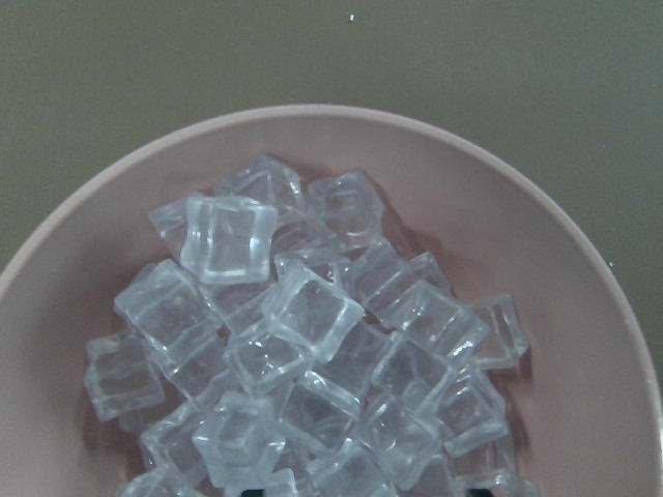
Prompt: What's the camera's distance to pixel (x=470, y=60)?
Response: Approximately 253 mm.

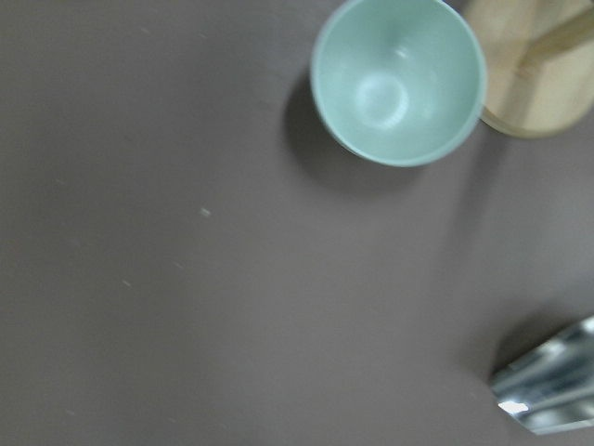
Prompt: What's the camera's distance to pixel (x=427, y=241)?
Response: Approximately 385 mm.

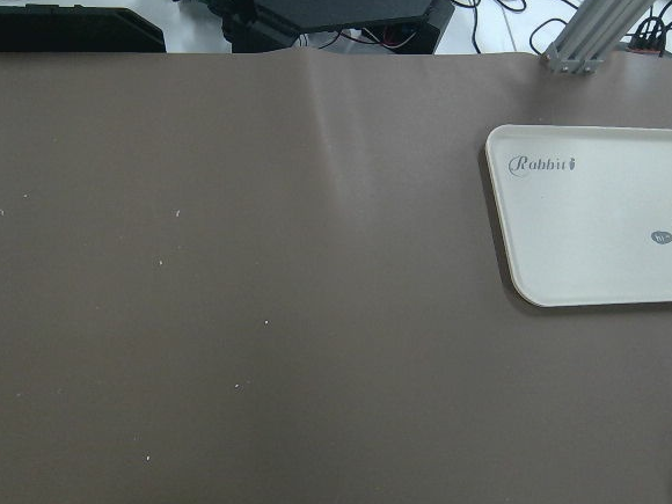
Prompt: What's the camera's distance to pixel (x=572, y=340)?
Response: Approximately 565 mm.

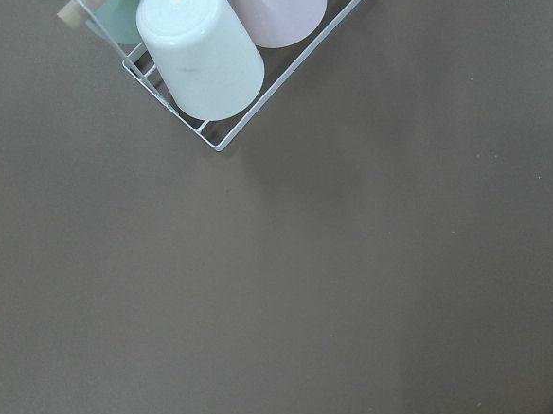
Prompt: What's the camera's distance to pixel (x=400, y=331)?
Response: Approximately 384 mm.

